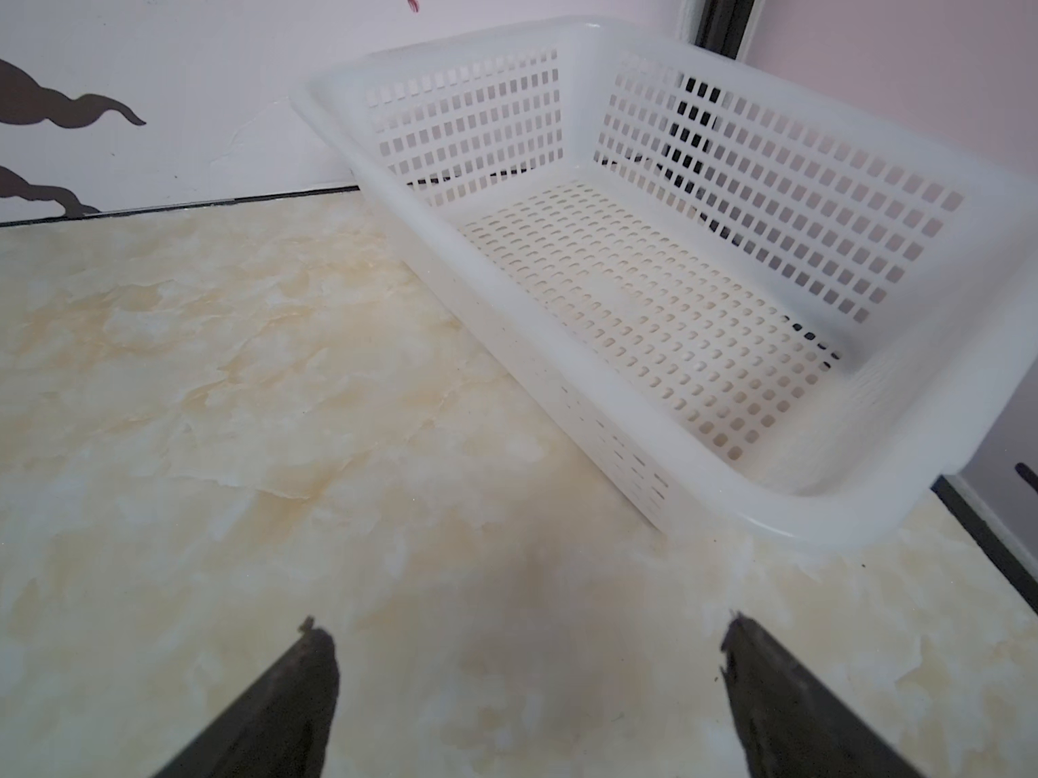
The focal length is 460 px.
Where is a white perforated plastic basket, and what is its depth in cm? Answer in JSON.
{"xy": [768, 292], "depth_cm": 32.5}
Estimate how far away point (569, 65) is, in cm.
37.0
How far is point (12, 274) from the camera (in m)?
0.32
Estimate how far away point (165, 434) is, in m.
0.24
